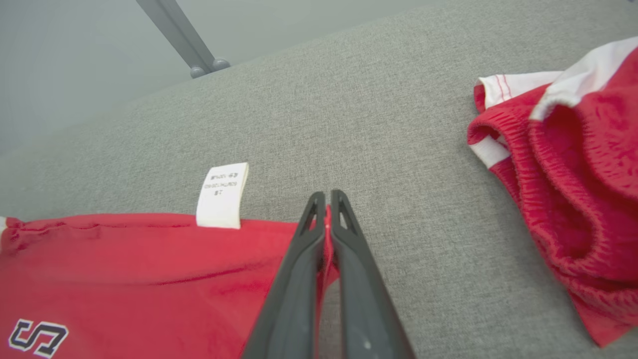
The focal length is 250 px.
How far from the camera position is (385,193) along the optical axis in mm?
162

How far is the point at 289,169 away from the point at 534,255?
159 mm

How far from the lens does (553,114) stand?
11.6 centimetres

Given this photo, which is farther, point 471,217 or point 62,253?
point 62,253

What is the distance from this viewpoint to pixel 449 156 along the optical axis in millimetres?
164

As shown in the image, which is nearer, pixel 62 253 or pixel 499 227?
pixel 499 227

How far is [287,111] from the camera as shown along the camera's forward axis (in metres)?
0.228

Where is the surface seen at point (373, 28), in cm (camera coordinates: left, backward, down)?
(-6.3, -28.1, -17.3)

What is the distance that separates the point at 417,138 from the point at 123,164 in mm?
291

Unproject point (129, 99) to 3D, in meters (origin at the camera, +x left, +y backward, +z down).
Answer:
(0.536, -0.681, -0.222)

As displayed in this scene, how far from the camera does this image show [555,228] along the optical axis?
0.361ft

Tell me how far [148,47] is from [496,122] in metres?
0.721

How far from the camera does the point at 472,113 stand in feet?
0.582

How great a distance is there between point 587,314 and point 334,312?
4.69 inches

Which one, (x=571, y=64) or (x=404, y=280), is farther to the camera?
(x=571, y=64)

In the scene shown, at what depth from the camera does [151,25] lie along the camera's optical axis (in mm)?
529

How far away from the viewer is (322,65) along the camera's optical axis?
258 millimetres
